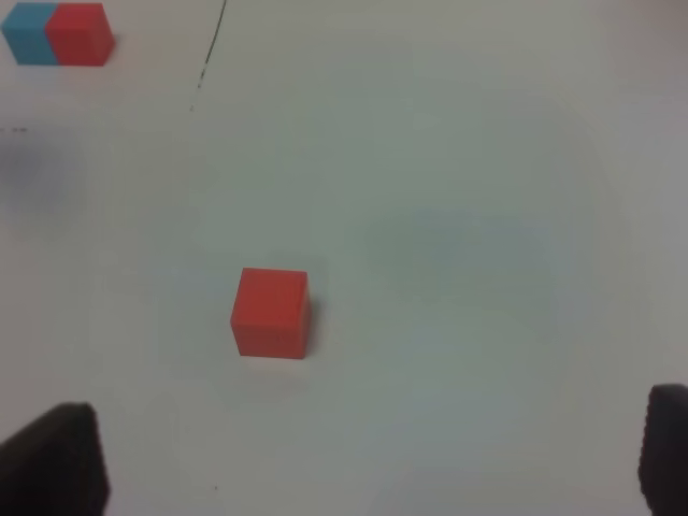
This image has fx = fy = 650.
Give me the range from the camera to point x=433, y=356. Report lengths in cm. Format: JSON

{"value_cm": 35.5}

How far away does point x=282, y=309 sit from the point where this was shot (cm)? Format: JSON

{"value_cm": 32.8}

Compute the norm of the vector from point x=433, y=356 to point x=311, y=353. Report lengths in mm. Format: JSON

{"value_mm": 66}

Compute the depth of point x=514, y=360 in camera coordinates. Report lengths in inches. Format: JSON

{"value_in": 13.9}

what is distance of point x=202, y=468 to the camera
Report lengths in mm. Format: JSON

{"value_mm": 315}

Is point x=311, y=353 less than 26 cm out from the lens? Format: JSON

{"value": false}

